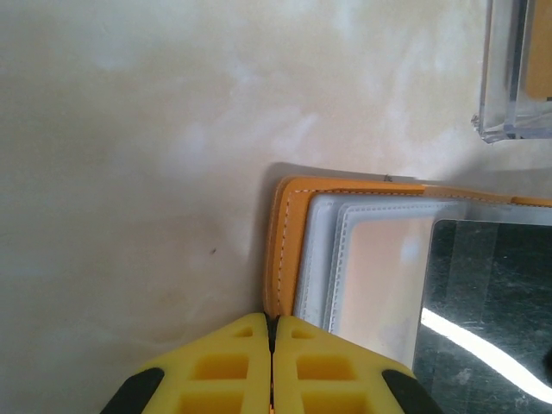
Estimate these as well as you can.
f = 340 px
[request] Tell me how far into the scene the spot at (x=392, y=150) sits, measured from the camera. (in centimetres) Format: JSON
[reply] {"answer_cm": 10.7}
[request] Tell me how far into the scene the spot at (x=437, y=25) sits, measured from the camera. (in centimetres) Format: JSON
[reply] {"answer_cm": 10.5}
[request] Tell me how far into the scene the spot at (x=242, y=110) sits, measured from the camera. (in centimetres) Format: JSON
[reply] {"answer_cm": 8.1}
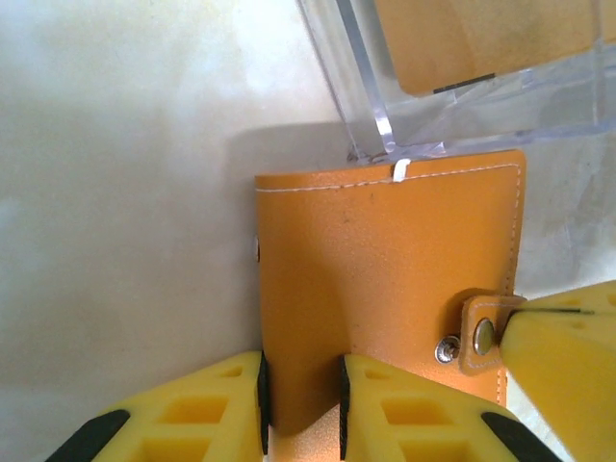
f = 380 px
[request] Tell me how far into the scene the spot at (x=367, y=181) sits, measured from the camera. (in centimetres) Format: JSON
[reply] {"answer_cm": 7.9}
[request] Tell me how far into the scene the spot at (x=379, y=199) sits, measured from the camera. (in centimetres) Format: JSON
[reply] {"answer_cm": 8.1}
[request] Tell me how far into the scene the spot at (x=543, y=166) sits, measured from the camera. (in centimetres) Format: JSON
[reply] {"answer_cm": 13.4}
